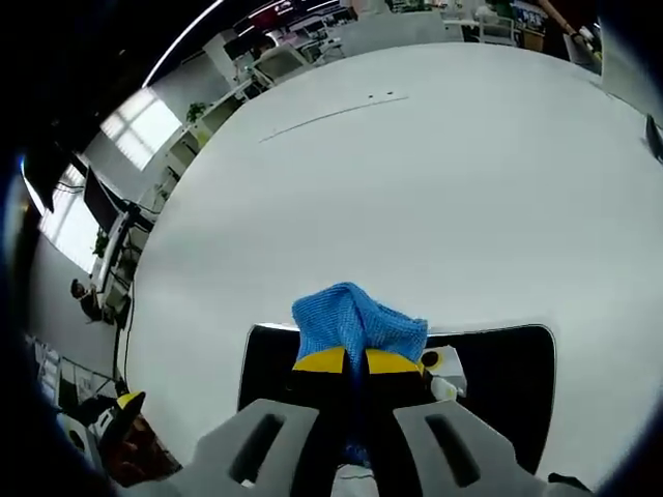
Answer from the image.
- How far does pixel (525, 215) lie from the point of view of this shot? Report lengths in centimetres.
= 13
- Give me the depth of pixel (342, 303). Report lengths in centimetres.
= 12
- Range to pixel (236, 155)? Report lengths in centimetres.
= 40
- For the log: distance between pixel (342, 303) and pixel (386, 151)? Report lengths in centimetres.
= 19
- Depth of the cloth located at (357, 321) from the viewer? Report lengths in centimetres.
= 11
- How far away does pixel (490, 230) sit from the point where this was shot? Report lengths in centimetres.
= 14
